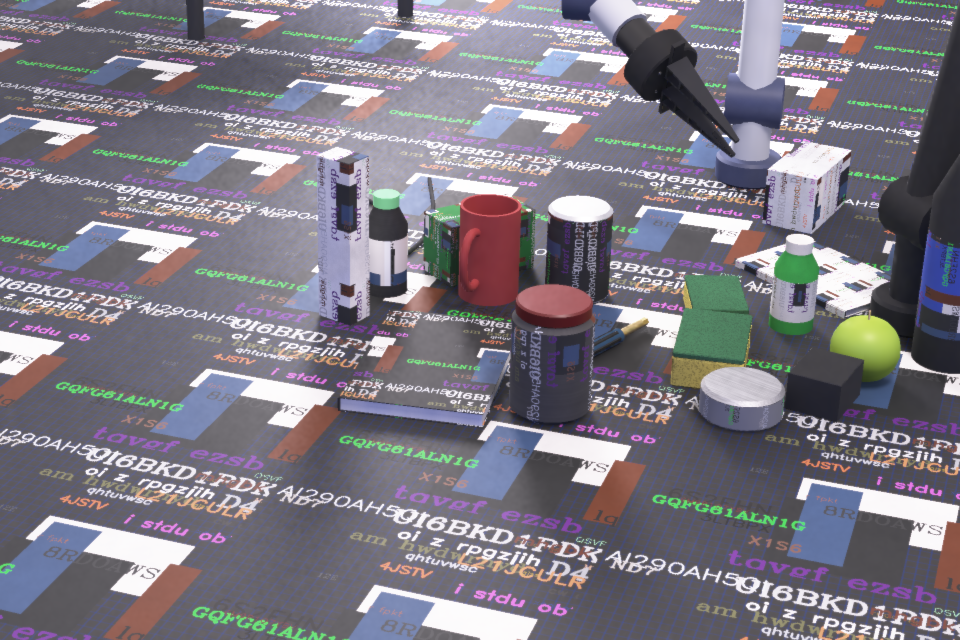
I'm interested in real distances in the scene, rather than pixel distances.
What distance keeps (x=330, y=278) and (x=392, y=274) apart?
9.4 centimetres

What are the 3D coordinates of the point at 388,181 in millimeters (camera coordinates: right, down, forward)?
(-122, -185, 2412)

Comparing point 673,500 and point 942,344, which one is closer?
point 673,500

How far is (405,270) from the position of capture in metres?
2.075

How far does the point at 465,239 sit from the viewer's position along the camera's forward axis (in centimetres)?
200.4

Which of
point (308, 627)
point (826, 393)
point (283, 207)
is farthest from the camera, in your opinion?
point (283, 207)

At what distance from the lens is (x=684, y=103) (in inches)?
84.52

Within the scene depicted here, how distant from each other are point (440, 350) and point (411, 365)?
4.7 centimetres

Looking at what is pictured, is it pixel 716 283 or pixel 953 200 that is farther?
pixel 716 283

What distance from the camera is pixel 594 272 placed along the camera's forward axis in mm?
2048

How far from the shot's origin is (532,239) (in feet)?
7.035

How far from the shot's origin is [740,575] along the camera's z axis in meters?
1.568

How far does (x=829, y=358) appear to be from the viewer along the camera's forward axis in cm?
186.4

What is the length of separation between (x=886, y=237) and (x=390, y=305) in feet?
2.165

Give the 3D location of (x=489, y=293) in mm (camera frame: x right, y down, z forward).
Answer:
(11, -30, 2053)

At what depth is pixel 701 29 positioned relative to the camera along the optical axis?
3.110 m

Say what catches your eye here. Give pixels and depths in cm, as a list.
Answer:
- can [741, 399]: 179.2 cm

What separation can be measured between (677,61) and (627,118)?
1.804ft
